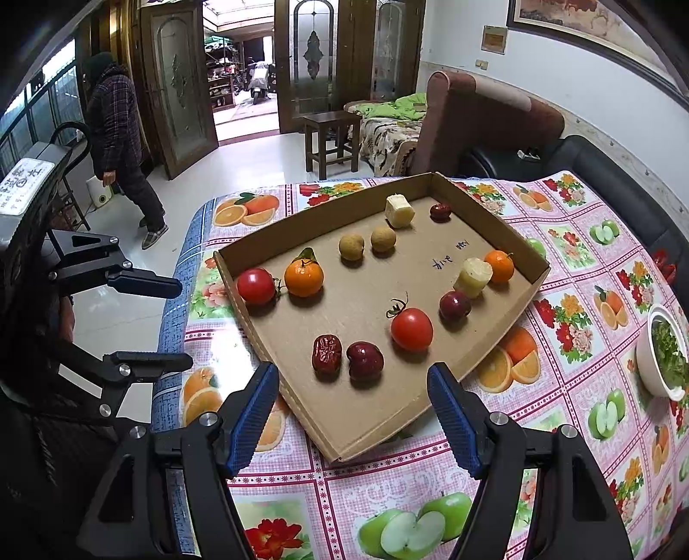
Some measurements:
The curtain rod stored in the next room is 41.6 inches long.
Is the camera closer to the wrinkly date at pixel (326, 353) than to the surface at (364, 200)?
Yep.
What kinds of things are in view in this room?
There are fruits in a shallow box on a covered table, black gripper arms, a bowl of greens, a wooden stool, a sofa, open doors and a person walking.
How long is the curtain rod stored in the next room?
41.6 inches
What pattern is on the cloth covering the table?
Fruit and flower prints in a grid of squares
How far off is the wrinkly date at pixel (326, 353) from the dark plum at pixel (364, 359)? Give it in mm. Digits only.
29
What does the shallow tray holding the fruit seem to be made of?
Brown cardboard
